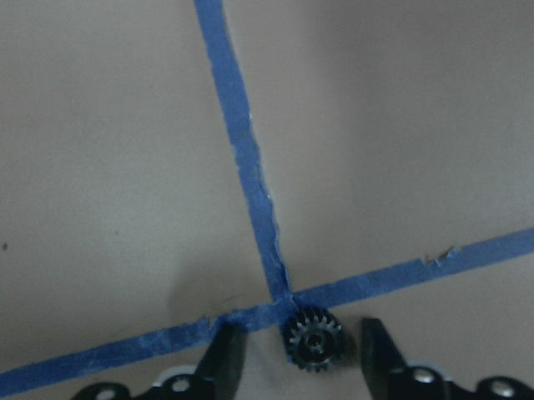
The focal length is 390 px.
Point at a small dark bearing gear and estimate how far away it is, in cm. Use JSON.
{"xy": [314, 335], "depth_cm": 14.5}
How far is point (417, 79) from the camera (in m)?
0.141
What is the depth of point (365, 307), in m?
0.151
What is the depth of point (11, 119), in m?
0.136
